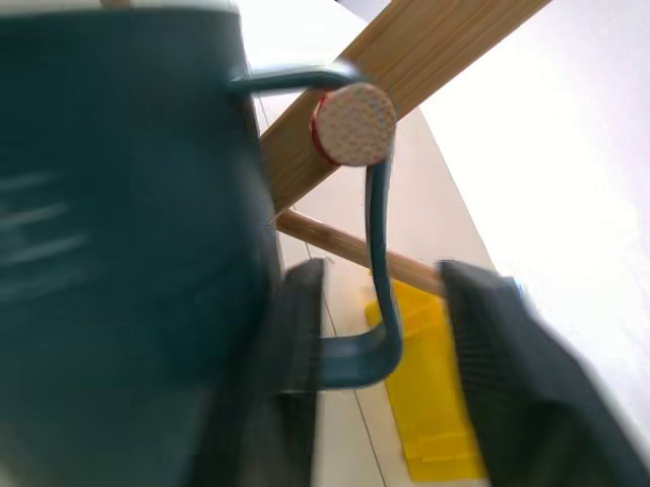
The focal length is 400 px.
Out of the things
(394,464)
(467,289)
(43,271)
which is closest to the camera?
(43,271)

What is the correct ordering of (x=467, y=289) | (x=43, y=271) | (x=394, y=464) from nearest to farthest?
(x=43, y=271)
(x=467, y=289)
(x=394, y=464)

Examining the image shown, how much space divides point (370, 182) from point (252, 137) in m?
0.03

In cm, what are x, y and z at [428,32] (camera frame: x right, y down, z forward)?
(2.7, -5.3, 9.9)

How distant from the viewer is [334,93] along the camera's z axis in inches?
2.85

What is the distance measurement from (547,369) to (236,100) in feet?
0.23

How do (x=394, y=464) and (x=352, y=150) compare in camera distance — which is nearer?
(x=352, y=150)

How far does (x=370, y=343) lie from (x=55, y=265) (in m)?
0.08

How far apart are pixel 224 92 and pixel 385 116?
1.16 inches

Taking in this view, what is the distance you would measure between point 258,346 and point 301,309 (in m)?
0.01

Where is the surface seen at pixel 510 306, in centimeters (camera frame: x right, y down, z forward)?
(3.4, 1.1, 7.2)

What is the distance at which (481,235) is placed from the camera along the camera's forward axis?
609 mm

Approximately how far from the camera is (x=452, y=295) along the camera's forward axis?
0.281ft

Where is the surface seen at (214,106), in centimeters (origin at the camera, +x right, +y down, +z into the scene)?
(-1.8, -2.4, 7.0)

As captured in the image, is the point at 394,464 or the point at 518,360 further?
the point at 394,464

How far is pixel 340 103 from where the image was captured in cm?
7.3

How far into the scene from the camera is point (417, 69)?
10.7cm

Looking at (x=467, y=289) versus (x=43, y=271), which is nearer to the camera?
(x=43, y=271)

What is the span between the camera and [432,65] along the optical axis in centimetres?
10.6

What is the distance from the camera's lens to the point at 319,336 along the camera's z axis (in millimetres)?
73

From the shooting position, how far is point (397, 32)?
0.328 ft

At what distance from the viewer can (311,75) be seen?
7.6 cm

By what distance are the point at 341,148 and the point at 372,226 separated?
2.3 centimetres
